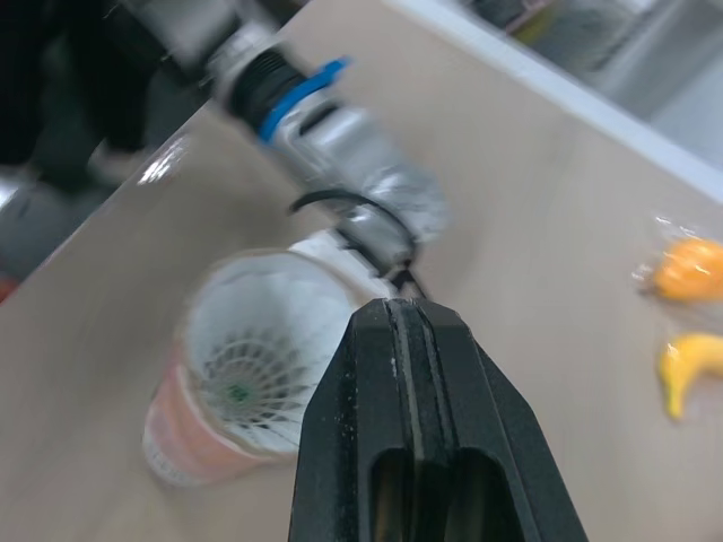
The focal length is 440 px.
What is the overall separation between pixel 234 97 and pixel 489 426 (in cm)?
24.4

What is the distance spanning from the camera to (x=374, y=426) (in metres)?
0.06

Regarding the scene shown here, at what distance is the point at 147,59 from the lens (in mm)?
256

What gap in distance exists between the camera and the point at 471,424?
0.200 ft

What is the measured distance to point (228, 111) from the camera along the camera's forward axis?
0.26 metres

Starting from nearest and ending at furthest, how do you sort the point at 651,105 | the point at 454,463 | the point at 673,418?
the point at 454,463 → the point at 673,418 → the point at 651,105

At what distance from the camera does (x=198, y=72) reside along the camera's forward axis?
0.26 m

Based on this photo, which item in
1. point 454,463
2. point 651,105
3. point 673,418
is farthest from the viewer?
point 651,105

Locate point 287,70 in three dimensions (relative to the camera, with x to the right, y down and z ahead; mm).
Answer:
(-43, -113, 247)

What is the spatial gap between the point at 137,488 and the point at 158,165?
0.735 feet

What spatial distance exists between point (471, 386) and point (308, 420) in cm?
2.4

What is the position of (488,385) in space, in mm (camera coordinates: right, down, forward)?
(19, 17, 66)

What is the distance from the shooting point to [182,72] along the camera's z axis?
0.838 ft

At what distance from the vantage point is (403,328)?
76mm

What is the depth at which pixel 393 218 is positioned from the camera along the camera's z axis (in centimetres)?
23.7

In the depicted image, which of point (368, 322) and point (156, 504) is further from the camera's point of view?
point (156, 504)

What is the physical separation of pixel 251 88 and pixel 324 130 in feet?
0.15

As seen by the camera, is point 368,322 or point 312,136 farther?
point 312,136

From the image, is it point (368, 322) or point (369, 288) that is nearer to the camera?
point (368, 322)

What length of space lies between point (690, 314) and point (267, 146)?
0.48 metres

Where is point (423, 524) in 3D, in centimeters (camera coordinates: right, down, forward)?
(0.8, 3.5, 6.1)

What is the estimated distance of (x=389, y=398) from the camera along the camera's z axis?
6.3 cm

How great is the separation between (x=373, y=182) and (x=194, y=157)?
17.7 centimetres
